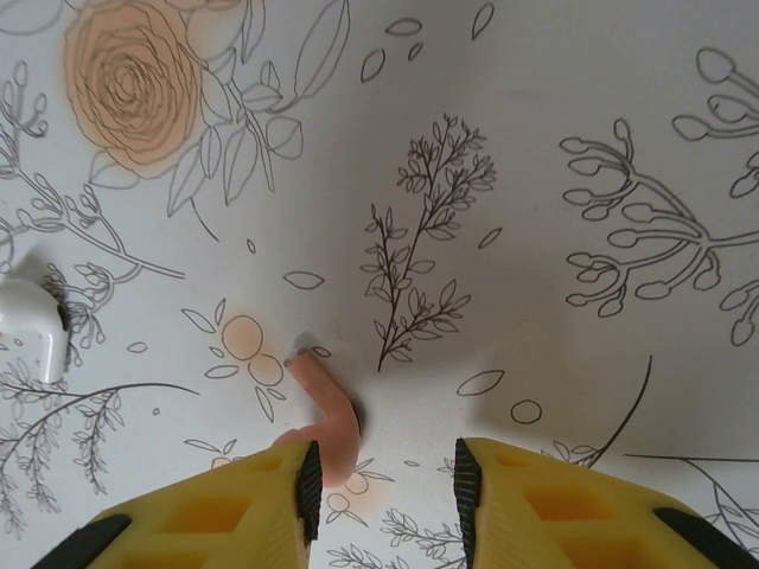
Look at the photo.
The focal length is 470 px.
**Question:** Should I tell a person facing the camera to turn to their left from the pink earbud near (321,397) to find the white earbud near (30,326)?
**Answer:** No

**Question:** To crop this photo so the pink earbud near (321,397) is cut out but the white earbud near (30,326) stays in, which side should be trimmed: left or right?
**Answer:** Right

